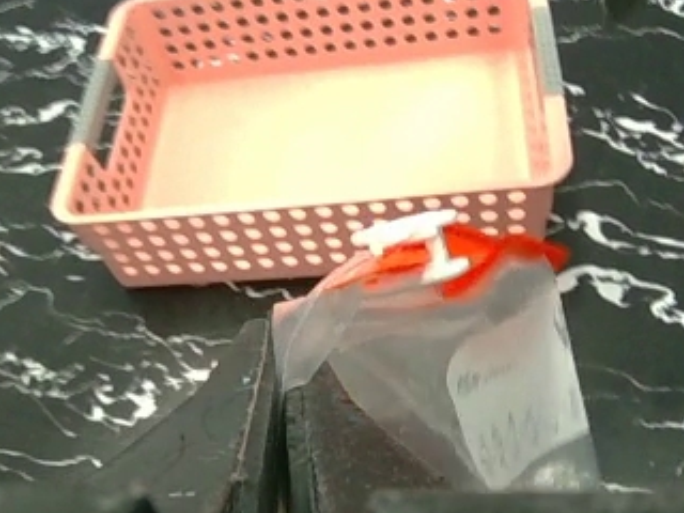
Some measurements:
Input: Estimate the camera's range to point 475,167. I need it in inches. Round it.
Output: About 22 in.
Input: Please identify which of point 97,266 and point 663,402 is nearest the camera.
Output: Point 663,402 is nearer.
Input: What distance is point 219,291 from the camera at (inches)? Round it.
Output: Somewhere near 21 in.
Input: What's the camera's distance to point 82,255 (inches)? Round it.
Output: Somewhere near 22 in.
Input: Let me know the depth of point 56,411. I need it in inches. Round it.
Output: I'd say 20 in.
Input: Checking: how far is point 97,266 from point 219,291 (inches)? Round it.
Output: approx 4 in
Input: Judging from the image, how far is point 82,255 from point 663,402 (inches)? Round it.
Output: They're about 15 in apart.
